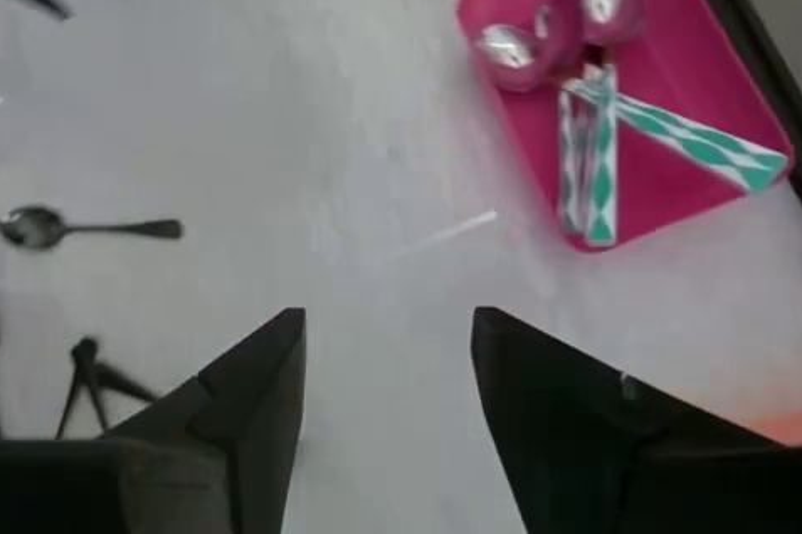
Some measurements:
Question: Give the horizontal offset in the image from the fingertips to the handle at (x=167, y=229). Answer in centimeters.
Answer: left 15.3 cm

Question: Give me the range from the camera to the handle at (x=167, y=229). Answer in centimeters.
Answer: 45.8 cm

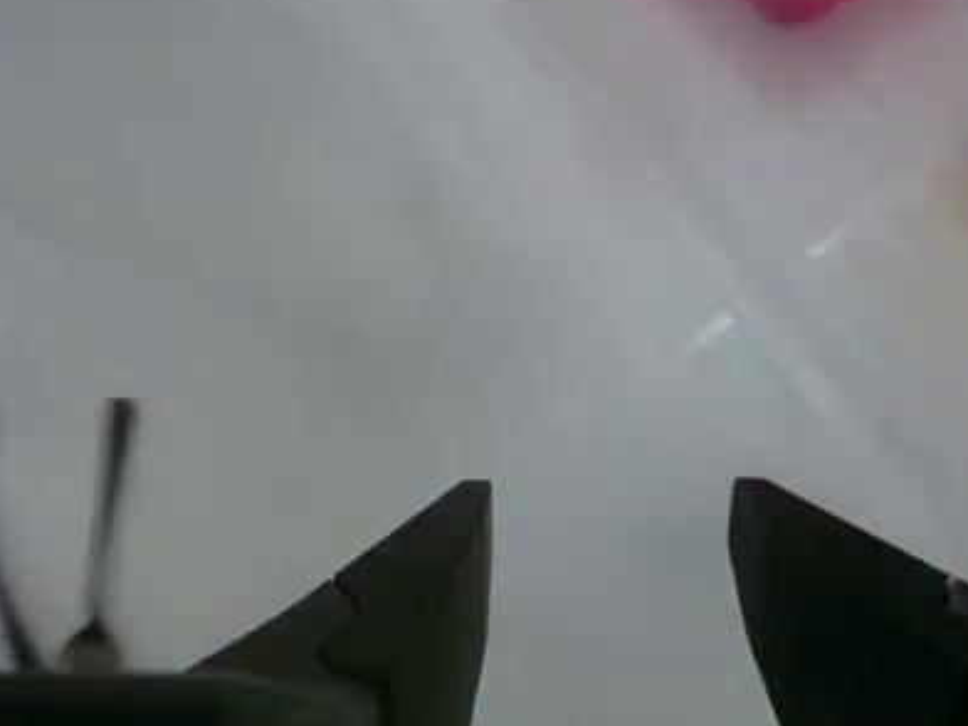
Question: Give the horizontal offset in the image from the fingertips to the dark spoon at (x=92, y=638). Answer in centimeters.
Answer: left 23.7 cm

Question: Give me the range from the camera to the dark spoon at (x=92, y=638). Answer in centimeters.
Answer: 40.7 cm

